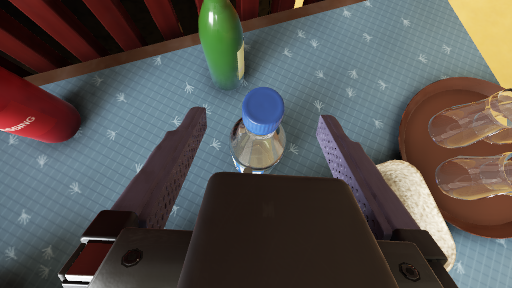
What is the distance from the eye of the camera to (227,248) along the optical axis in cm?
3.5

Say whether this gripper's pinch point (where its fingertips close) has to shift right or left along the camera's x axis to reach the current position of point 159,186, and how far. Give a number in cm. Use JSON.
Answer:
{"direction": "left", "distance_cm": 4.3}

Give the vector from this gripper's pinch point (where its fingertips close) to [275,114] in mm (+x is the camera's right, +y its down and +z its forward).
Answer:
(9, -4, -6)

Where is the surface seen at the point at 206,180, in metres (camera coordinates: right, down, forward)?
(-0.082, 0.060, 0.382)

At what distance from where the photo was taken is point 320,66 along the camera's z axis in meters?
0.439

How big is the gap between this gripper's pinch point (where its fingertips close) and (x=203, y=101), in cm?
27.2

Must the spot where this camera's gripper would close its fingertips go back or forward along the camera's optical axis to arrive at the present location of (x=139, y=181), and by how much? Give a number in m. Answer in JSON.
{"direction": "back", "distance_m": 0.075}

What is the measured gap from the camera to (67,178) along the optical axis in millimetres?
375

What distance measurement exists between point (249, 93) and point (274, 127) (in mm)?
31

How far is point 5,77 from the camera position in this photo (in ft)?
0.898

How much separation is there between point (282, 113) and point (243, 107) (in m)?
0.028

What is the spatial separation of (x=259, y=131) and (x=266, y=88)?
32 mm

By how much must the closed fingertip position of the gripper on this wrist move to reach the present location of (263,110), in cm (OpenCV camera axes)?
(0.1, -0.7, -0.5)

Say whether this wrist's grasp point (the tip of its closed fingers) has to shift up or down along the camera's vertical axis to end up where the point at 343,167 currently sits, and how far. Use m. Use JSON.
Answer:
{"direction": "down", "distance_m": 0.028}

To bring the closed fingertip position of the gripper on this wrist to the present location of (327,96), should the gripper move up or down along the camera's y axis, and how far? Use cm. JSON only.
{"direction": "up", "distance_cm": 7.1}

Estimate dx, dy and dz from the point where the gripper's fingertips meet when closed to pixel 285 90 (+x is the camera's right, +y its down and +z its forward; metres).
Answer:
(0.050, -0.082, 0.257)

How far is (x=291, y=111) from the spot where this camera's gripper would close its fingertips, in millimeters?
258

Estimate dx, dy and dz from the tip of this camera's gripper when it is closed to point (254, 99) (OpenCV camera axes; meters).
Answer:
(-0.006, -0.015, -0.004)

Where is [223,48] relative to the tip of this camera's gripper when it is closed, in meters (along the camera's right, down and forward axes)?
(-0.047, -0.109, 0.134)

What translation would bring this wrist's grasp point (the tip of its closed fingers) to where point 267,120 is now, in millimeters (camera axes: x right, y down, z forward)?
(3, 0, -7)
